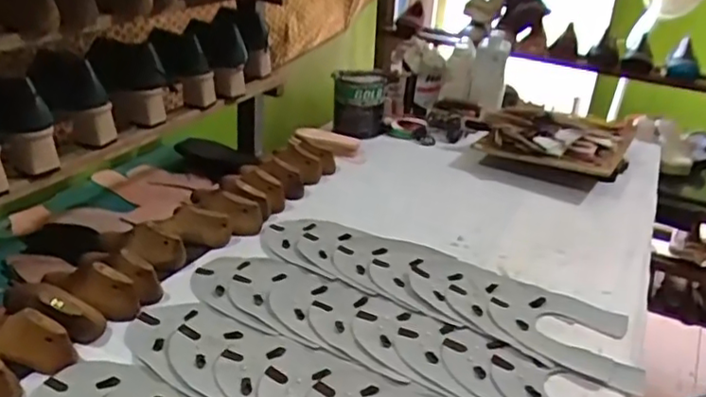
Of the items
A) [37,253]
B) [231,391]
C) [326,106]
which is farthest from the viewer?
[326,106]

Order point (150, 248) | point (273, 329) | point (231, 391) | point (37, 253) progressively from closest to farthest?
point (231, 391)
point (273, 329)
point (150, 248)
point (37, 253)

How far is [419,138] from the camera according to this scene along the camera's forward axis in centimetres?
133.3

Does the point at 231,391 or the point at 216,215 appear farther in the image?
the point at 216,215

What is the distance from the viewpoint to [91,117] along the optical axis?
3.065 ft

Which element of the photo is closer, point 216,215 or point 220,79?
point 216,215

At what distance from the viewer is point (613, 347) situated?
753mm

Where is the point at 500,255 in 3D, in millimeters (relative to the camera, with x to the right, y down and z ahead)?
(225, 88, 937)

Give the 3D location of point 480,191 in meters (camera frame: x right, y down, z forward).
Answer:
(0.240, -0.013, 1.154)

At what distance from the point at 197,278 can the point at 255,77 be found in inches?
25.07

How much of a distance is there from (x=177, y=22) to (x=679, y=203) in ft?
4.270

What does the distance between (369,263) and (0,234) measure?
739mm

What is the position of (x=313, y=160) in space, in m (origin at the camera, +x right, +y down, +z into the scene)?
(-0.071, -0.069, 1.099)

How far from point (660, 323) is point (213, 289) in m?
1.468

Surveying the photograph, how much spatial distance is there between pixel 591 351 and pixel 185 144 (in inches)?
39.97

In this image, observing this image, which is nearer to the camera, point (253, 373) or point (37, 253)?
point (253, 373)

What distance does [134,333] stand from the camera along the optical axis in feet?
2.363

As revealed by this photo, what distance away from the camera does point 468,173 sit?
1.178 meters

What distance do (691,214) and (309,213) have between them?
0.998m

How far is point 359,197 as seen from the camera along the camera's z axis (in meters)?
1.178

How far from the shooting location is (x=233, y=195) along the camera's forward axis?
3.084 ft

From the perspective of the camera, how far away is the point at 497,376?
693mm

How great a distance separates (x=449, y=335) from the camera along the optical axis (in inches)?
29.35
